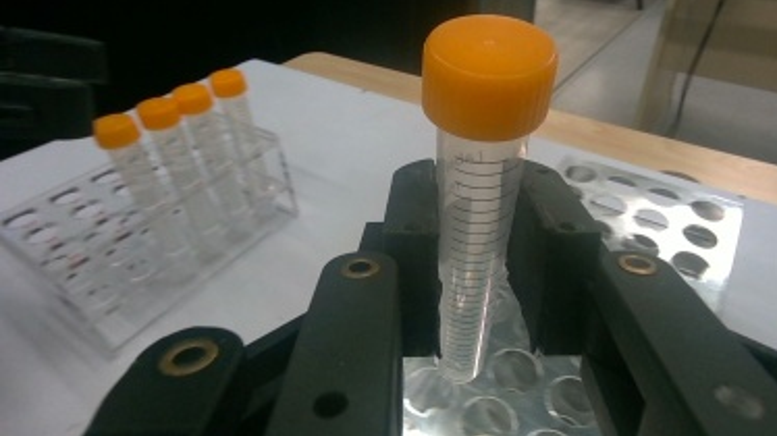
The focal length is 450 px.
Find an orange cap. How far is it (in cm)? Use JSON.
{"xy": [487, 52], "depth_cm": 6.5}
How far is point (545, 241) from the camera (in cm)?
7.7
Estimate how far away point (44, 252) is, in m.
0.237
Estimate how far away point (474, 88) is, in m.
0.063
